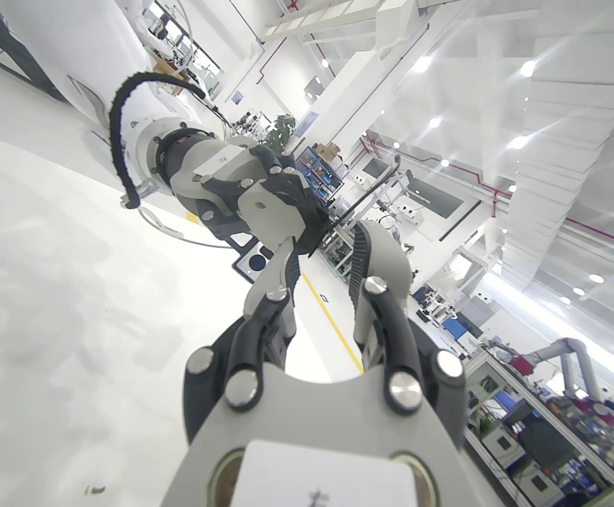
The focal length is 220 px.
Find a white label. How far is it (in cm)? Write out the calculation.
Location: (278, 474)
Endpoints: (239, 473), (412, 473)
Size in the image = 412 − 239 = 173 px
True size ≈ 3.4 cm
Depth = focal length × true size ÷ size in the image = 220 × 3.4 ÷ 173 = 4.3 cm
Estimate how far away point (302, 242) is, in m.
0.142
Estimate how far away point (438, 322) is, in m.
6.822
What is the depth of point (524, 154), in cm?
450.3
